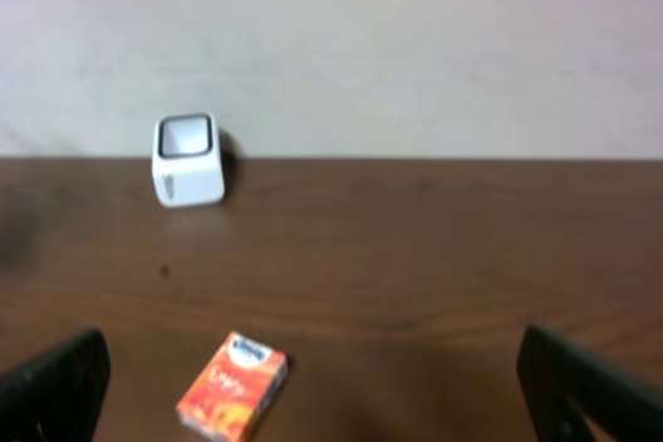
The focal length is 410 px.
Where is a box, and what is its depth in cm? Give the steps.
Location: (226, 398)
Opposite edges: (205, 368), (262, 409)
Size in pixels = √((262 − 205)² + (409 − 368)²) = 70 px
Physical size ≈ 5.2 cm
Distance from the camera = focal length × physical size / size in pixels = 410 × 5.2 / 70 = 30.5 cm
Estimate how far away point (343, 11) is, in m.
0.51
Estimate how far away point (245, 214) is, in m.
0.52
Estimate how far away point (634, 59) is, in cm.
49.9
